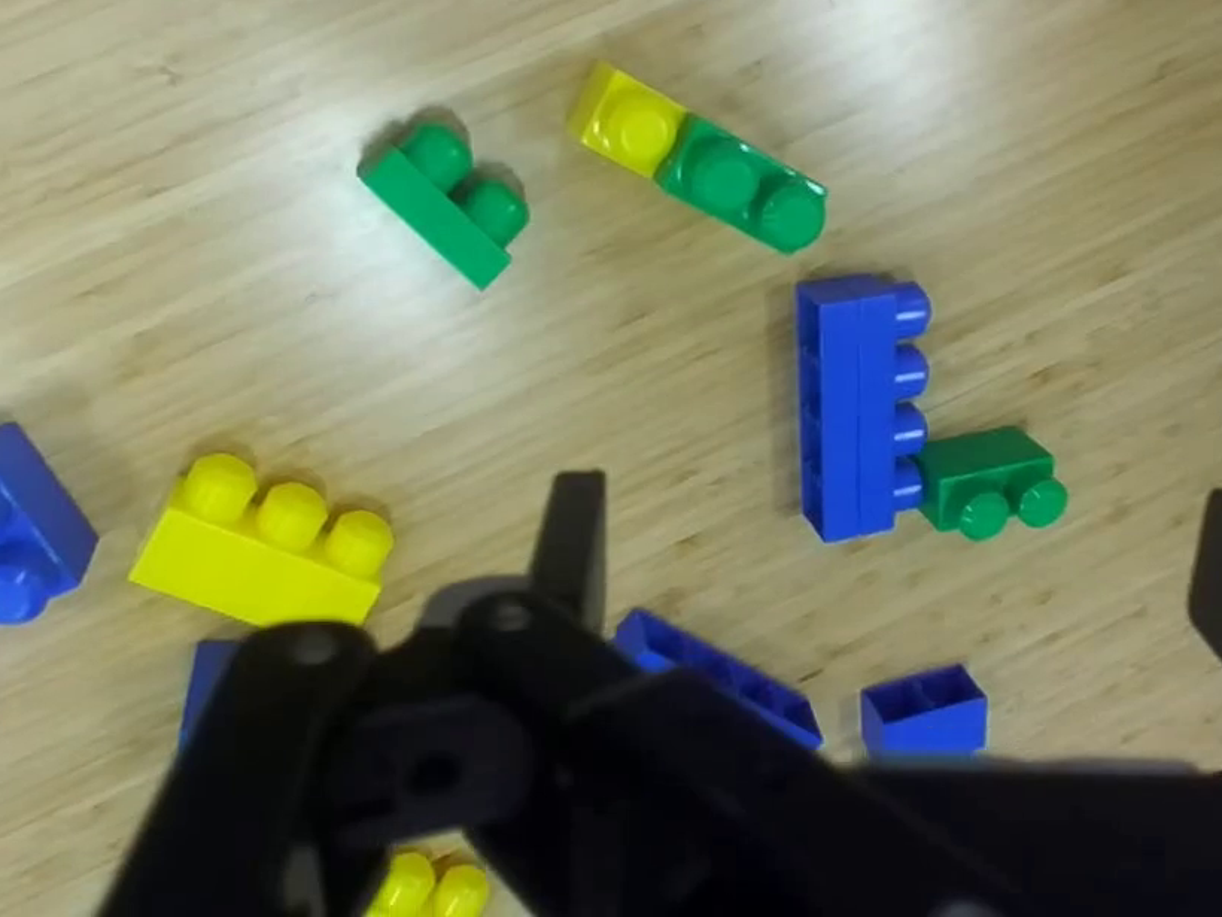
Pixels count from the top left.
For a 5.1 inches opening, is the small upright green brick @ [988, 485] narrow enough? Write 1 for yes and 0 for no. 1
checking depth order, the short blue brick @ [924, 722] or the long blue four-stud brick @ [851, 412] nearer the camera? the long blue four-stud brick
Tell me how far into the scene the small upright green brick @ [988, 485] sits, measured from the camera. Roughly 20.8 inches.
